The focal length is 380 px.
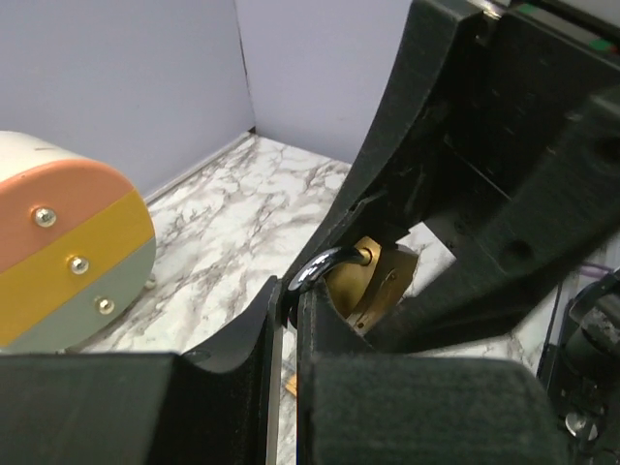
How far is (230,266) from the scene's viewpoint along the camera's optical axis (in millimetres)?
621

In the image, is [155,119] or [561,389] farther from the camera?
[155,119]

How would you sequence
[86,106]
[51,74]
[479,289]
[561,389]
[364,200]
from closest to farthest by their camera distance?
[479,289] → [364,200] → [561,389] → [51,74] → [86,106]

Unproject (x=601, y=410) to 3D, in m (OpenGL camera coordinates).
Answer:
(0.327, -0.196, -0.427)

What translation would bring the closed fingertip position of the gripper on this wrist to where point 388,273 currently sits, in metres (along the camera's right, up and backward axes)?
(0.038, 0.004, -0.007)

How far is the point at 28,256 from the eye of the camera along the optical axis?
40.4 cm

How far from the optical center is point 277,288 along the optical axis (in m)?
0.126

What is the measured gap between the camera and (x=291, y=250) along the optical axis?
2.107 ft

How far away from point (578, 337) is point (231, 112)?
0.803 metres

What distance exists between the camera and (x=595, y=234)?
91mm

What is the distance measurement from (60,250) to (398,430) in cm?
49.9

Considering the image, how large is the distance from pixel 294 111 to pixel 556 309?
0.661 meters

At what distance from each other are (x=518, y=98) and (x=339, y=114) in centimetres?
75.1

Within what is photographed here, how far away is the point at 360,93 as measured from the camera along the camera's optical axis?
768 mm

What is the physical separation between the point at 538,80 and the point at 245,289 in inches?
20.63

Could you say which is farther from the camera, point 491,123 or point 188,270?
point 188,270

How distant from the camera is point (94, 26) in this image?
590 millimetres

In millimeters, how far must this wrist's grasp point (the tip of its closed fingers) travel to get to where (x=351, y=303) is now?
23

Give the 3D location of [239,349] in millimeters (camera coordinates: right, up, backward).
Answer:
(-15, -23, -78)

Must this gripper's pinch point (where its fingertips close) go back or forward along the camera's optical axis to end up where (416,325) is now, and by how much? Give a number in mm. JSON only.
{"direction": "back", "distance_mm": 30}

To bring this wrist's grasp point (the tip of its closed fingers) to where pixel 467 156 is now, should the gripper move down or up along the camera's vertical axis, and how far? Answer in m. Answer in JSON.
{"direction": "up", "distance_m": 0.048}

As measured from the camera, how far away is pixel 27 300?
1.377 feet

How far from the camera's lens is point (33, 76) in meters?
0.546

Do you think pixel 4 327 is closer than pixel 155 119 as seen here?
Yes

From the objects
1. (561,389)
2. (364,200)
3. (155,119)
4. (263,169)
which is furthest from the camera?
(263,169)

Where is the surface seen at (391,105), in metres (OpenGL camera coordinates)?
(0.027, 0.045, -0.129)

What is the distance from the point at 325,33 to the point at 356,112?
0.539 feet
